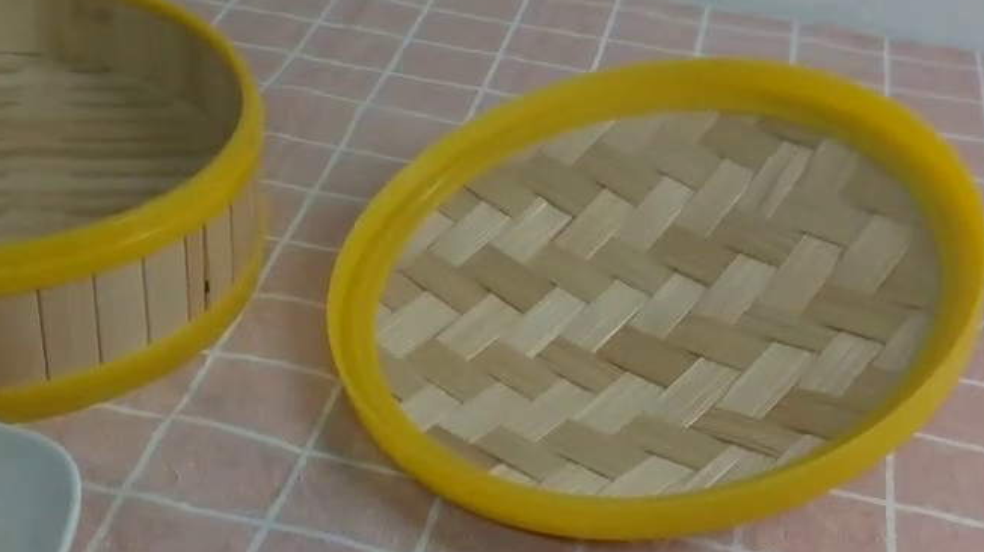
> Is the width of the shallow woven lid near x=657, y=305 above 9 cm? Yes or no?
yes
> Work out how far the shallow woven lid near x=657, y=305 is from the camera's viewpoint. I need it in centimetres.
49.3 cm
